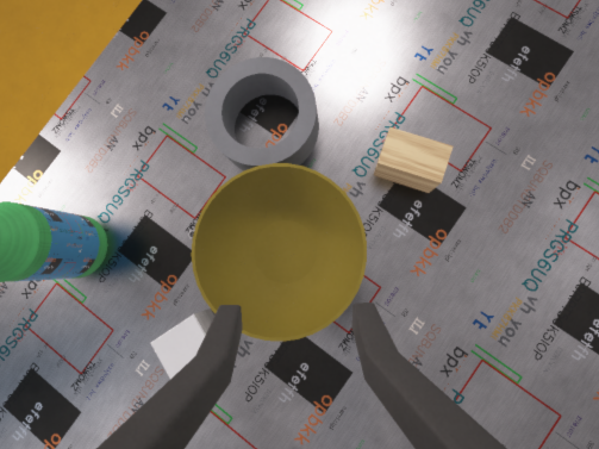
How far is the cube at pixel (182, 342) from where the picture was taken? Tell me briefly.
35.9 centimeters, roughly.
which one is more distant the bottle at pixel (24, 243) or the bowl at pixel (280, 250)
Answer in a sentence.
That would be the bowl.
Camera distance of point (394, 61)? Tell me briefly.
41.6 centimeters from the camera.
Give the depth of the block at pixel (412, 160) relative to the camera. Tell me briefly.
Close to 35.2 centimeters.
